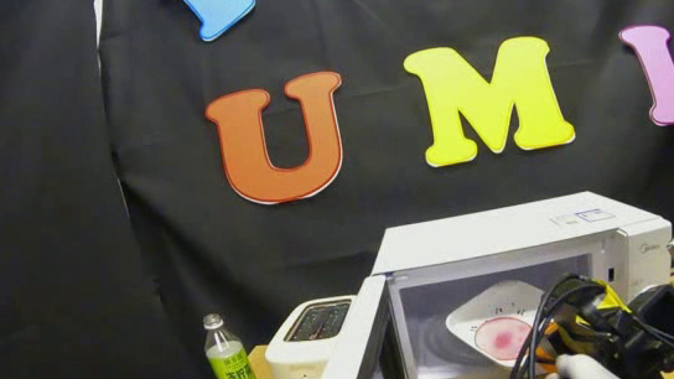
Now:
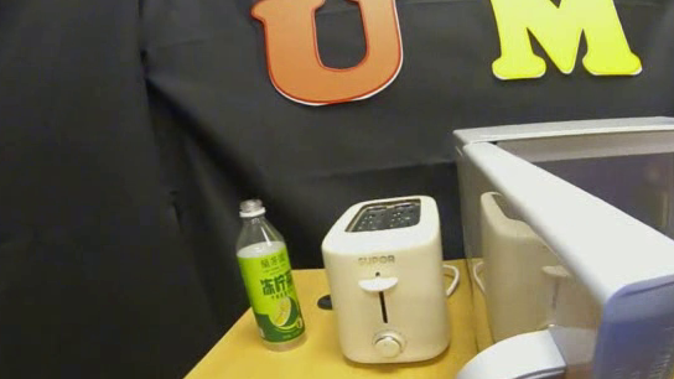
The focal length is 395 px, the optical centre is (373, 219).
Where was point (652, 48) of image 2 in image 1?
[587, 111]
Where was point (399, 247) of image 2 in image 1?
[320, 356]
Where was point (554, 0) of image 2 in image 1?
[485, 75]
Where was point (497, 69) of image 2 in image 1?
[430, 157]
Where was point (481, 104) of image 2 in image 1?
[417, 193]
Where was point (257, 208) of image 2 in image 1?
[215, 321]
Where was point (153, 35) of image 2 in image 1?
[120, 136]
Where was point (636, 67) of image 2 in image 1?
[569, 135]
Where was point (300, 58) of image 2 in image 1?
[251, 159]
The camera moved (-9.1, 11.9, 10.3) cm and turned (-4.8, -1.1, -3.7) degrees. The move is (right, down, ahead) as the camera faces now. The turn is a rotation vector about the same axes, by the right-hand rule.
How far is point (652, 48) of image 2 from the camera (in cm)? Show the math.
Same point in image 1: (587, 111)
Lens distortion: too large to triangulate
Depth: about 63.9 cm
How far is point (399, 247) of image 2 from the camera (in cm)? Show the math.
Same point in image 1: (320, 356)
Lens distortion: too large to triangulate
Depth: about 36.4 cm
